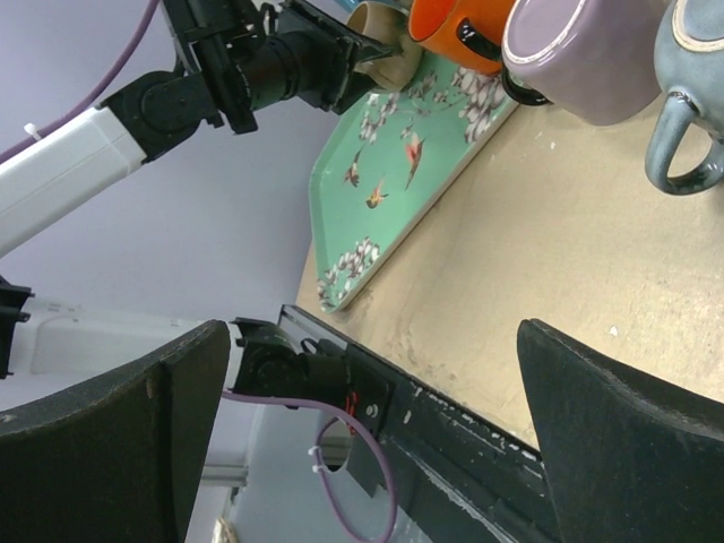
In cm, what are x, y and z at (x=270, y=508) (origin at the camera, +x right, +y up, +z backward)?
(-13.4, -35.0, -72.1)

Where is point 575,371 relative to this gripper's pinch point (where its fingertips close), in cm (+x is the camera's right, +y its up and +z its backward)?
(4.3, -0.4, 4.5)

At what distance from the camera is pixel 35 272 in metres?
0.689

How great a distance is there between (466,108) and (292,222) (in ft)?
1.349

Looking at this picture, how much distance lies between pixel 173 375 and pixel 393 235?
0.483m

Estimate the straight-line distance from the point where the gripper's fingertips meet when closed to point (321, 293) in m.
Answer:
0.552

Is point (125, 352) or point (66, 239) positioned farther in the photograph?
point (66, 239)

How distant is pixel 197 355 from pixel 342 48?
0.416 metres

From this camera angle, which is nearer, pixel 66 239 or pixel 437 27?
pixel 437 27

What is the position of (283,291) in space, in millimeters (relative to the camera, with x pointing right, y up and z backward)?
(-134, -34, -851)

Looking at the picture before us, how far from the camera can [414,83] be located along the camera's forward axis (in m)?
0.619

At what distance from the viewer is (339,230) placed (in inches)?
28.43

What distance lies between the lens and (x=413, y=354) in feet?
1.656

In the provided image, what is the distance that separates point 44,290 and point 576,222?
0.694 meters

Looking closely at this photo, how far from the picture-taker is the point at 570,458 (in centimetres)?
10.8

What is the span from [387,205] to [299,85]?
194 mm

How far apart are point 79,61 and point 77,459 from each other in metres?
0.760

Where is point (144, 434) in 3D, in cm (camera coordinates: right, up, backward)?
(-4.3, -3.2, -9.6)

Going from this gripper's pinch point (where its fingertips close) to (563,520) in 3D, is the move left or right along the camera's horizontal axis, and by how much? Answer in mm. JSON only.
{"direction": "right", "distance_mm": 44}

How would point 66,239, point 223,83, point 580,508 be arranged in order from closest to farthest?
point 580,508 < point 223,83 < point 66,239

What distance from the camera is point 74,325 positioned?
1.403 feet

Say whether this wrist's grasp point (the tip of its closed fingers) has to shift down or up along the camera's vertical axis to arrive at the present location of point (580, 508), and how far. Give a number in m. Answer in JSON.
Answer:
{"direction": "down", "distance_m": 0.033}

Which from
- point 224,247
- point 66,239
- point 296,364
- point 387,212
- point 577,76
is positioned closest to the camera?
point 577,76

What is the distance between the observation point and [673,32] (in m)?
0.227

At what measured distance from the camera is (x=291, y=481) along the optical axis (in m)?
0.679

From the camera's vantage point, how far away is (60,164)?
1.289ft

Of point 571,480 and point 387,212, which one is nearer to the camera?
point 571,480
